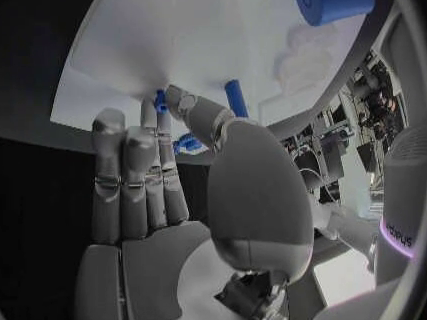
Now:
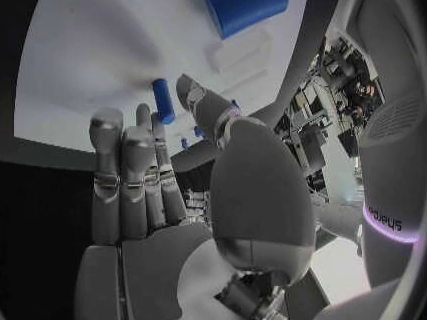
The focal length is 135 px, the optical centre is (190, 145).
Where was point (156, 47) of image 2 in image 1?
[242, 46]
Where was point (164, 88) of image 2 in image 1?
[237, 89]
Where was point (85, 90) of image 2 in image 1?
[157, 74]
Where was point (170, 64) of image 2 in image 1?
[246, 64]
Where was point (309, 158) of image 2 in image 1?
[329, 167]
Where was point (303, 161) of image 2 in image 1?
[322, 169]
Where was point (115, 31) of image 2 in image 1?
[216, 19]
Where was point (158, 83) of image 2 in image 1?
[233, 84]
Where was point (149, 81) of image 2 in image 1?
[222, 77]
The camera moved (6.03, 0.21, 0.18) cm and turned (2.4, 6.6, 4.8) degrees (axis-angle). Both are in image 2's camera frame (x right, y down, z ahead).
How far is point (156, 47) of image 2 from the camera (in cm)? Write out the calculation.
Match in image 1: (242, 46)
Lens distortion: too large to triangulate
Depth: about 11.0 cm
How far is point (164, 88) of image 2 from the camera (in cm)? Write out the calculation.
Match in image 1: (237, 89)
Lens distortion: too large to triangulate
Depth: about 14.0 cm
